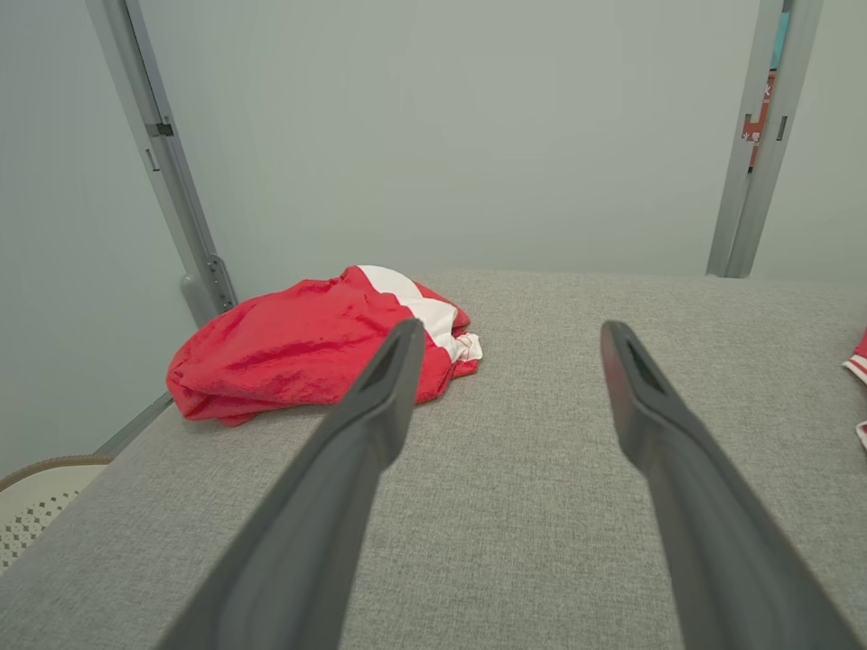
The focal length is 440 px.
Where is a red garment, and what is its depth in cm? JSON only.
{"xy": [279, 355], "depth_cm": 29.8}
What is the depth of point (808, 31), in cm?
58.4
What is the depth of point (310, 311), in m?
0.336
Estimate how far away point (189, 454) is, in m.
0.277
